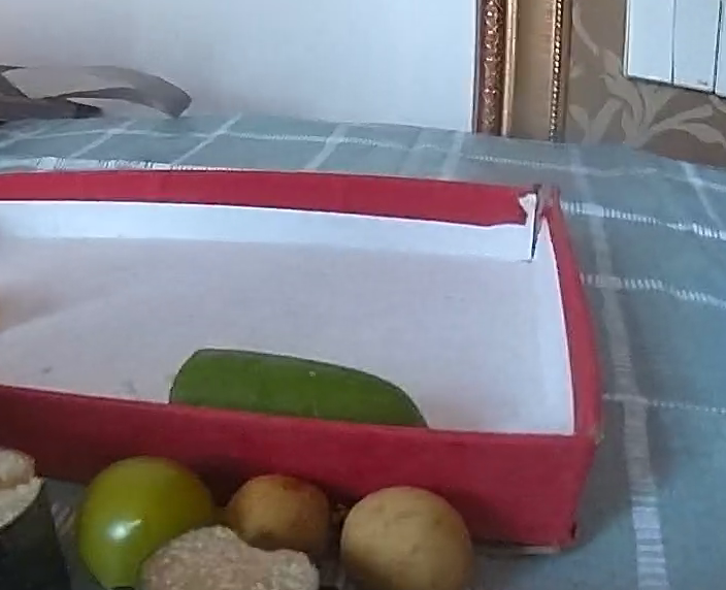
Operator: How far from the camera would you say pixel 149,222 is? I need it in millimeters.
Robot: Roughly 369 mm
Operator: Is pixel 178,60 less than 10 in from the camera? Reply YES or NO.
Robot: NO
